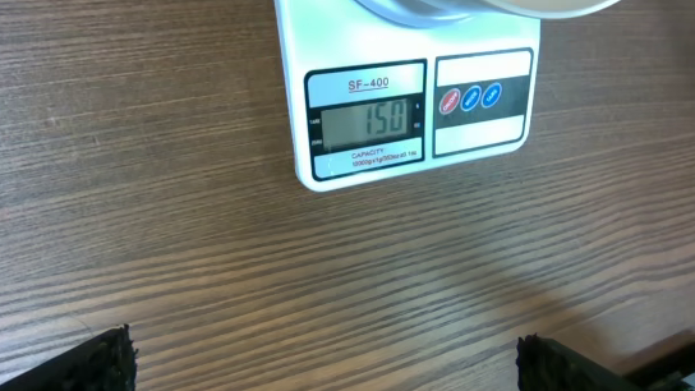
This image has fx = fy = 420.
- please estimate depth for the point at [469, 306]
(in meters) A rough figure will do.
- Maybe 0.30 m.
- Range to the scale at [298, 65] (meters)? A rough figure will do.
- I'd say 0.19 m.
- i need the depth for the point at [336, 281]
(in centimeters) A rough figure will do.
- It's roughly 25 cm from the lens.
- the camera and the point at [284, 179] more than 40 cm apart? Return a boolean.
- false
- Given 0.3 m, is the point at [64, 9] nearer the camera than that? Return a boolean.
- true
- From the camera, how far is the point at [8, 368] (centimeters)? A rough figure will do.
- I'd say 19 cm.
